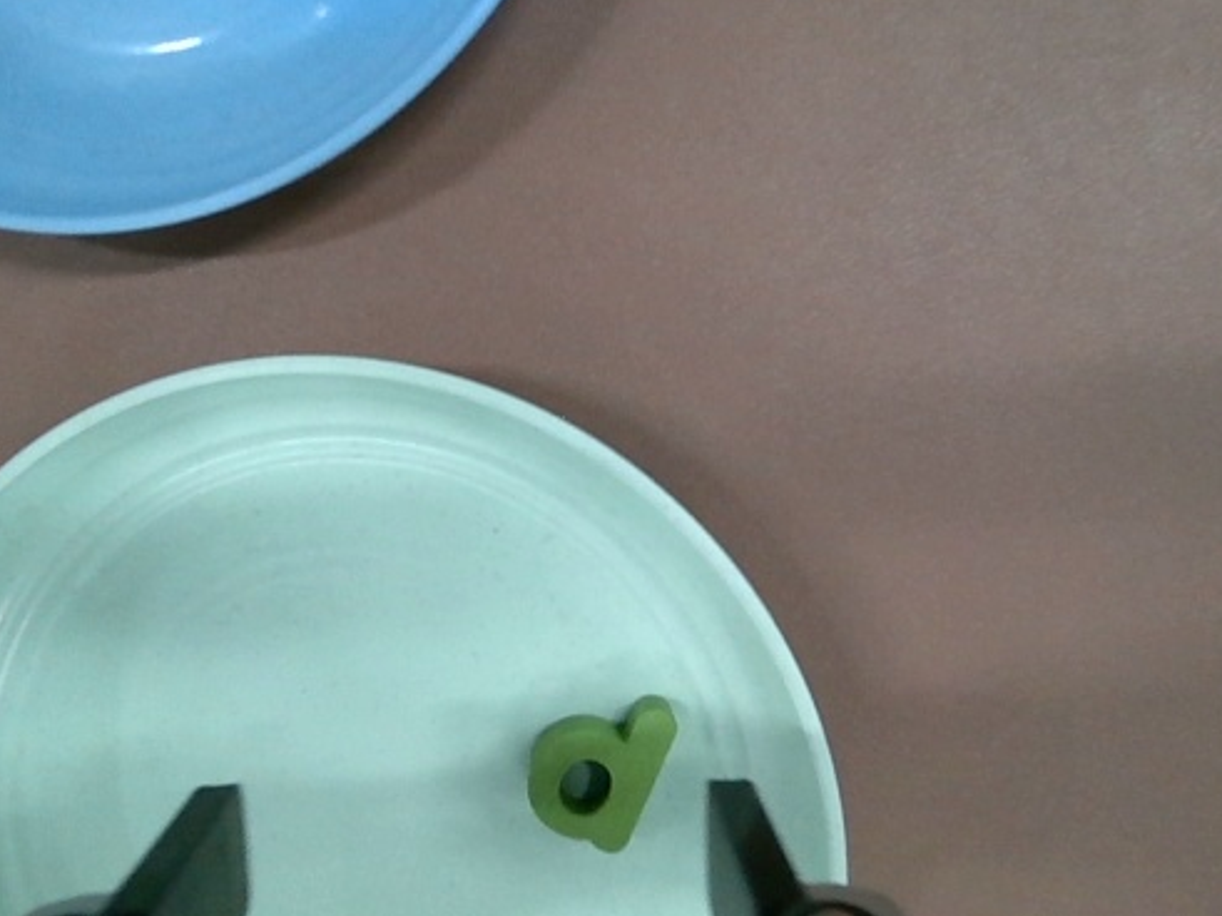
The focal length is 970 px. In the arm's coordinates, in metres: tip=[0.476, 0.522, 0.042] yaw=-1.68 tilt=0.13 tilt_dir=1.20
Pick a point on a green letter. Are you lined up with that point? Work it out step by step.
Green letter: pixel (598, 772)
Going straight down, the gripper lands at: (511, 725)
Gap right in the image ≈ 0.019 m
Gap up in the image ≈ -0.009 m
Image right, in the arm's axes = (cos(yaw), sin(yaw)) = (cos(-1.68), sin(-1.68)) = (-0.109, -0.994)
Image up, in the arm's axes = (-sin(yaw), cos(yaw)) = (0.994, -0.109)
Move = gap right × image right + gap up × image up = 0.019 × (-0.109, -0.994) + (-0.009) × (0.994, -0.109) = (-0.011, -0.018) m
Target = tip + move = (0.476, 0.522) + (-0.011, -0.018) = (0.465, 0.504) m
Distance to move = √((-0.011)² + (-0.018)²) = 0.021 m
Lined up (within 0.02 m)? 0.021 ≥ 0.02, so no
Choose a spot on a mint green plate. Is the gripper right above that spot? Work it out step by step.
Mint green plate: pixel (237, 606)
Going straight down, the gripper lands at: (511, 725)
Gap right in the image ≈ -0.059 m
Gap up in the image ≈ 0.025 m
Image right, in the arm's axes = (cos(yaw), sin(yaw)) = (cos(-1.68), sin(-1.68)) = (-0.109, -0.994)
Image up, in the arm's axes = (-sin(yaw), cos(yaw)) = (0.994, -0.109)
Move = gap right × image right + gap up × image up = -0.059 × (-0.109, -0.994) + 0.025 × (0.994, -0.109) = (0.031, 0.056) m
Target = tip + move = (0.476, 0.522) + (0.031, 0.056) = (0.507, 0.578) m
Distance to move = √(0.031² + 0.056²) = 0.064 m
Lined up (within 0.02 m)? 0.064 ≥ 0.02, so no
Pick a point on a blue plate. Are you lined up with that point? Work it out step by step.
Blue plate: pixel (113, 8)
Going straight down, the gripper lands at: (511, 725)
Gap right in the image ≈ -0.079 m
Gap up in the image ≈ 0.150 m
Image right, in the arm's axes = (cos(yaw), sin(yaw)) = (cos(-1.68), sin(-1.68)) = (-0.109, -0.994)
Image up, in the arm's axes = (-sin(yaw), cos(yaw)) = (0.994, -0.109)
Move = gap right × image right + gap up × image up = -0.079 × (-0.109, -0.994) + 0.150 × (0.994, -0.109) = (0.158, 0.062) m
Target = tip + move = (0.476, 0.522) + (0.158, 0.062) = (0.634, 0.584) m
Distance to move = √(0.158² + 0.062²) = 0.170 m
Lined up (within 0.02 m)? 0.170 ≥ 0.02, so no
